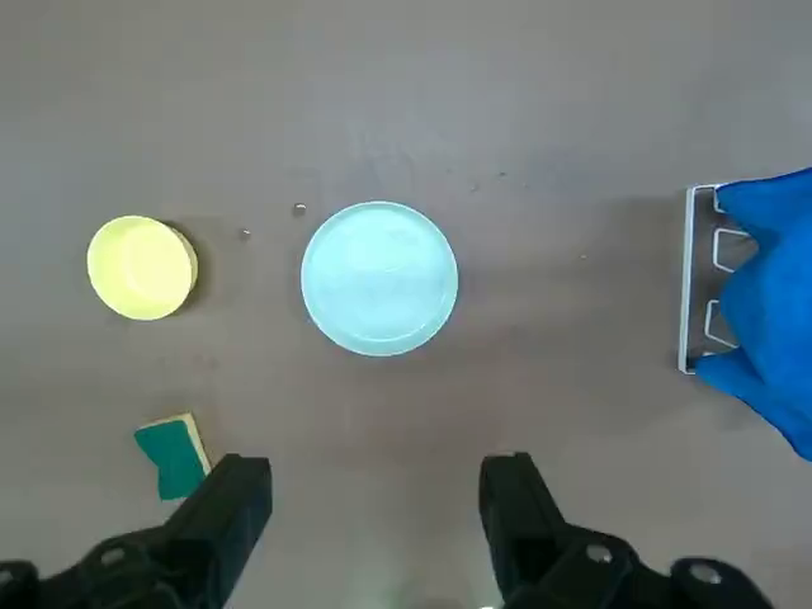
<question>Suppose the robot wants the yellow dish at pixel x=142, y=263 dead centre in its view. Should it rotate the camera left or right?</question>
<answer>Left</answer>
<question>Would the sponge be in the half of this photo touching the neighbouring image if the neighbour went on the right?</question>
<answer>No</answer>
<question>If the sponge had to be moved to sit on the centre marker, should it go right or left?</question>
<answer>Right</answer>
